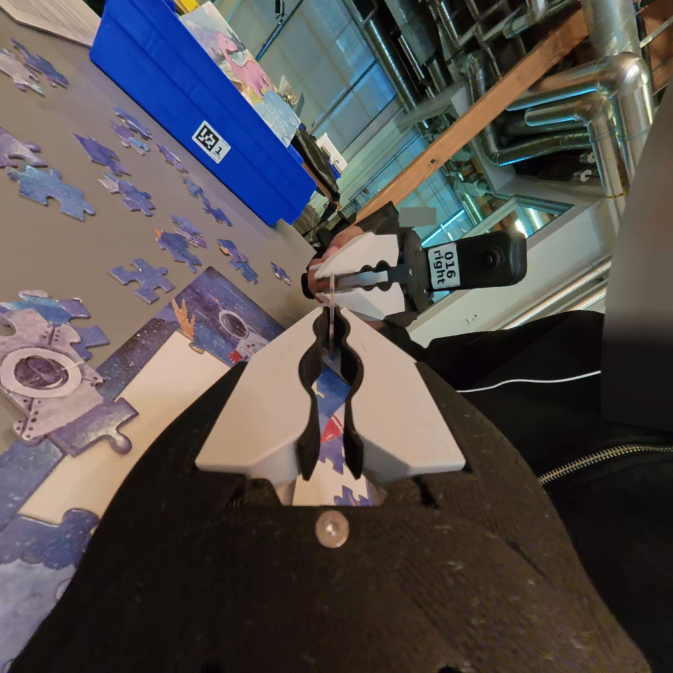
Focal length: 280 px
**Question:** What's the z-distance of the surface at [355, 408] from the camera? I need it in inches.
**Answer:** 3 inches

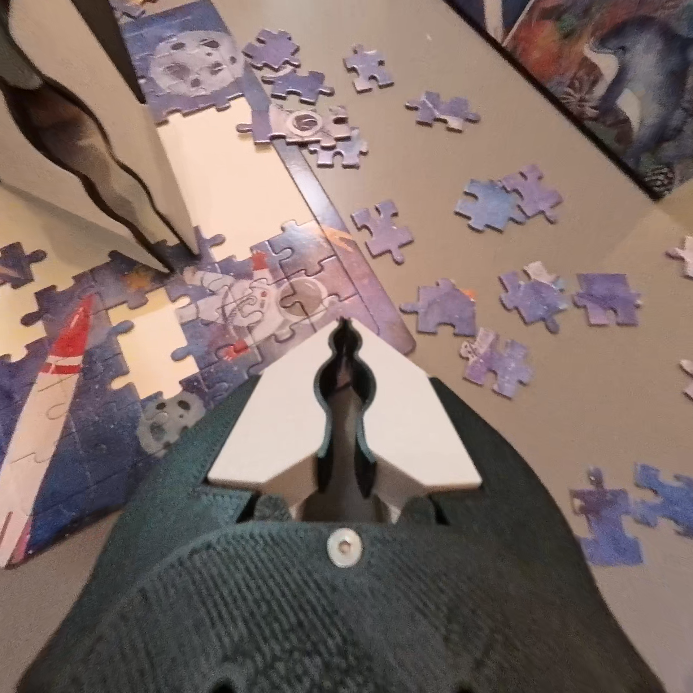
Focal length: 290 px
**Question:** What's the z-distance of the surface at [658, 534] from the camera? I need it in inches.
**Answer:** 5 inches

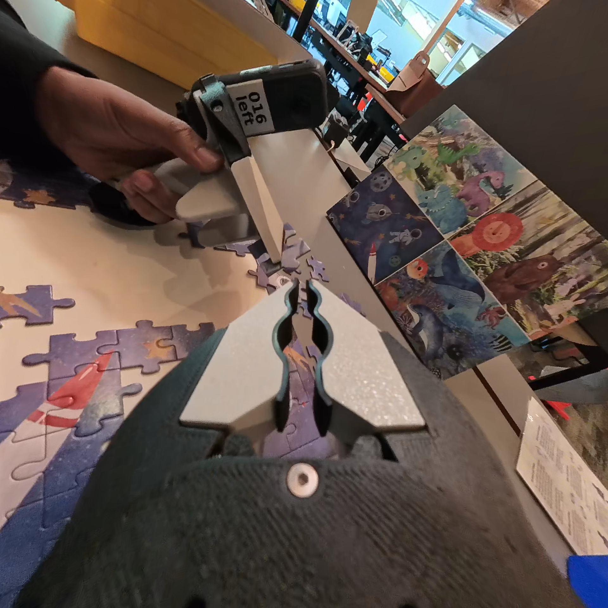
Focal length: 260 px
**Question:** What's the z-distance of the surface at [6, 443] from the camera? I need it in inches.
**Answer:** 5 inches

